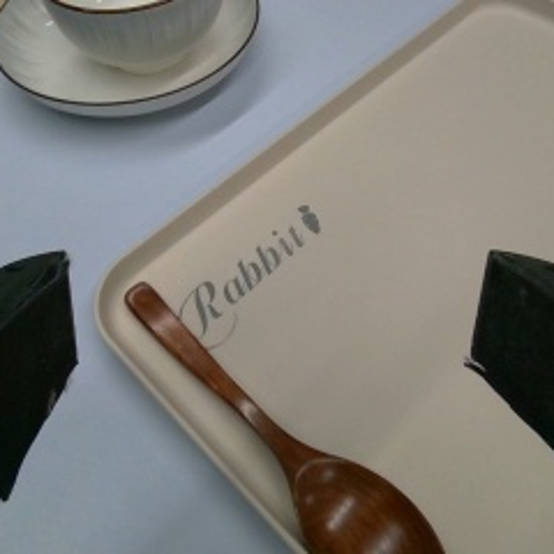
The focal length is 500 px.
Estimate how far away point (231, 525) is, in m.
0.203
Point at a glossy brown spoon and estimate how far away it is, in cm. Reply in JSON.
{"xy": [361, 518], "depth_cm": 18.3}
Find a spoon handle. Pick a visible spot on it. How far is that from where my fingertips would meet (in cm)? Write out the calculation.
Where the fingertips would meet: at (284, 285), depth: about 11.2 cm
Spoon handle: at (153, 312), depth: about 24.4 cm
Ahead = object depth - fingertip depth = 24.4 - 11.2 = 13.2 cm
Right of the fingertips: about -5.2 cm
Down from the fingertips: about 1.5 cm
Straight-line distance = sqrt(ahead^2 + right^2 + down^2) = sqrt(13.2^2 + (-5.2)^2 + 1.5^2) = 14.3 cm
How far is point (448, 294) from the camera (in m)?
0.249
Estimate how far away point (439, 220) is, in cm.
27.2
